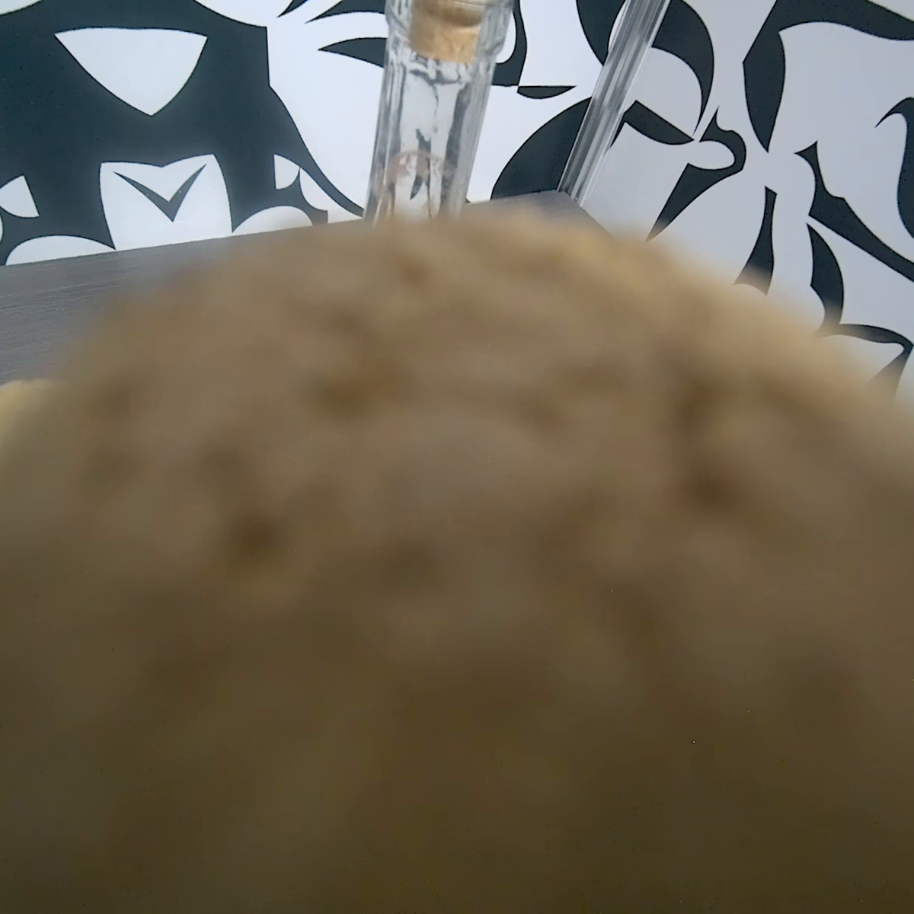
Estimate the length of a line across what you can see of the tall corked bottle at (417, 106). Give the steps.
True size ≈ 2.7 cm
Edges: (380, 103), (483, 113)
Size in the image = √((483 − 380)² + (113 − 103)²) = 103 px
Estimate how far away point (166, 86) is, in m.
0.466
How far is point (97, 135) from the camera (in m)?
0.464
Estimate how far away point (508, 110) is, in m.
0.671
